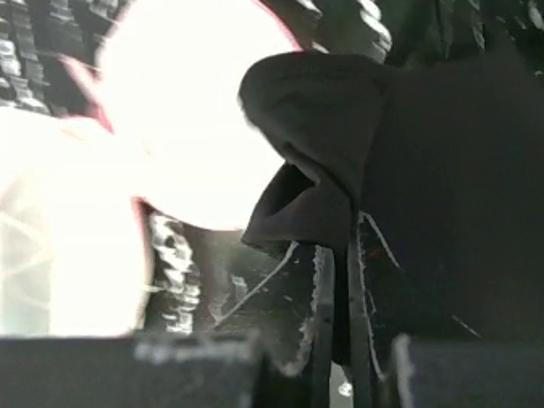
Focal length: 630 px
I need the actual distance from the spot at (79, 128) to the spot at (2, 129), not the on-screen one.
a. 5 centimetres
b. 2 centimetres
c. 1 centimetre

a. 5 centimetres

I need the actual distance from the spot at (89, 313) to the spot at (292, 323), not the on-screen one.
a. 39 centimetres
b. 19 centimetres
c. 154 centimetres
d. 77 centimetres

a. 39 centimetres

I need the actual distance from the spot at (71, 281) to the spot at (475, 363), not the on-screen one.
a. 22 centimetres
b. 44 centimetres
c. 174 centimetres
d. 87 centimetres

b. 44 centimetres

